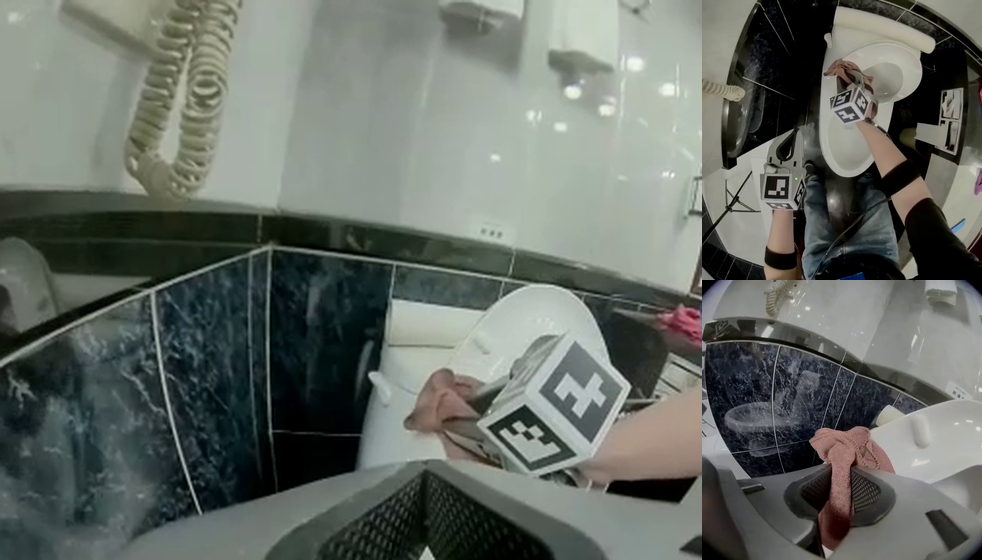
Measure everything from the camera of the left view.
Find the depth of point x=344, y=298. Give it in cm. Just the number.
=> 55.9
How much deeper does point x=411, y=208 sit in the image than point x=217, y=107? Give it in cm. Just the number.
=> 39.3
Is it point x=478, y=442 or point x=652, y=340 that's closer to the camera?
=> point x=478, y=442
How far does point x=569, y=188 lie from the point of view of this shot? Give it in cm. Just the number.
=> 50.2
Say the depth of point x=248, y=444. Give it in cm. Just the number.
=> 45.9
